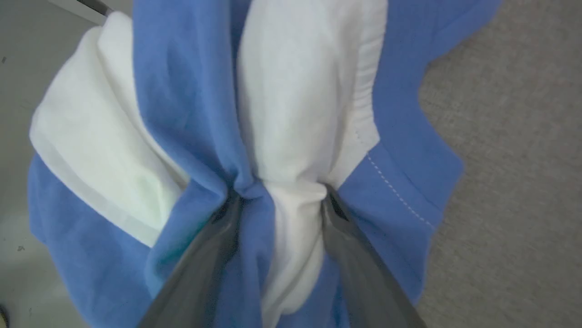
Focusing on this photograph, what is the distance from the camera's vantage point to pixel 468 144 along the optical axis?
0.317 feet

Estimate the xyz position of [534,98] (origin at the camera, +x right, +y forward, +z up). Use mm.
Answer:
(107, 91, 26)

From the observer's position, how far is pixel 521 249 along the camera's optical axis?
8.9cm

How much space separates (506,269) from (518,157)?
0.048m

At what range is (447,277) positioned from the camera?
0.097m

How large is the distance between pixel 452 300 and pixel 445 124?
0.079 meters

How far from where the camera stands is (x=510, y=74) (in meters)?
0.094

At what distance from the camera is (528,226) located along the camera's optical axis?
0.292 feet

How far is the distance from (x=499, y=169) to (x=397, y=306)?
8.2 centimetres

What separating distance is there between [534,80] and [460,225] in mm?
72

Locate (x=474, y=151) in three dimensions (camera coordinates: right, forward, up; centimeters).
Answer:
(8.2, 9.6, 0.3)

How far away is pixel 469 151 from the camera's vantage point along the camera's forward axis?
96mm

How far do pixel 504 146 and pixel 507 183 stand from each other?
0.016m

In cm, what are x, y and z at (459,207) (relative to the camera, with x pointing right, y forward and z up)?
(7.5, 9.6, -2.1)

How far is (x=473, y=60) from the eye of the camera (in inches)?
3.87

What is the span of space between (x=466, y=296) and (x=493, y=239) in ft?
0.091

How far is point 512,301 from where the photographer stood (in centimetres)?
8.9

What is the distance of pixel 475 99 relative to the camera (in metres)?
0.097
